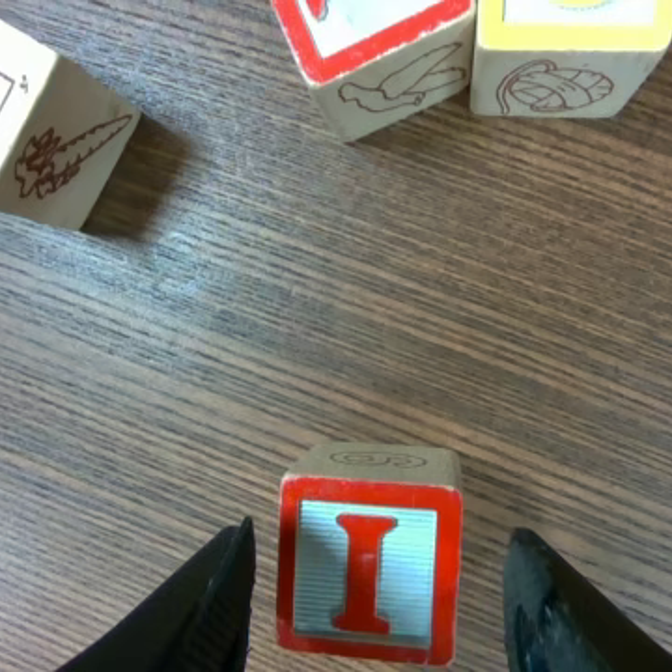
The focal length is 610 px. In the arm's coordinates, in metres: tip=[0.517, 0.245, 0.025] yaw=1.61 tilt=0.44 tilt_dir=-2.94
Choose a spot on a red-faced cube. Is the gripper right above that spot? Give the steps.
Red-faced cube: pixel (376, 58)
Spot straight below the gripper: (377, 556)
Offset right in the image: about 0.000 m
Offset up in the image: about 0.078 m
Image right, in the arm's axes = (cos(yaw), sin(yaw)) = (cos(1.61), sin(1.61)) = (-0.039, 0.999)
Image up, in the arm's axes = (-sin(yaw), cos(yaw)) = (-0.999, -0.039)
Move = offset right * image right + offset up * image up = 0.000 * (-0.039, 0.999) + 0.078 * (-0.999, -0.039) = (-0.078, -0.003) m
Goal = tip + move = (0.517, 0.245) + (-0.078, -0.003) = (0.439, 0.242) m
Length of the move = sqrt((-0.078)^2 + (-0.003)^2) = 0.078 m
Lined up (within 0.02 m)? 0.078 >= 0.02, so no
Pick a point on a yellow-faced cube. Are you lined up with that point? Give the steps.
Yellow-faced cube: pixel (572, 66)
Spot straight below the gripper: (377, 556)
Offset right in the image: about 0.031 m
Offset up in the image: about 0.079 m
Image right, in the arm's axes = (cos(yaw), sin(yaw)) = (cos(1.61), sin(1.61)) = (-0.039, 0.999)
Image up, in the arm's axes = (-sin(yaw), cos(yaw)) = (-0.999, -0.039)
Move = offset right * image right + offset up * image up = 0.031 * (-0.039, 0.999) + 0.079 * (-0.999, -0.039) = (-0.080, 0.028) m
Goal = tip + move = (0.517, 0.245) + (-0.080, 0.028) = (0.437, 0.273) m
Length of the move = sqrt((-0.080)^2 + 0.028^2) = 0.085 m
Lined up (within 0.02 m)? 0.085 >= 0.02, so no
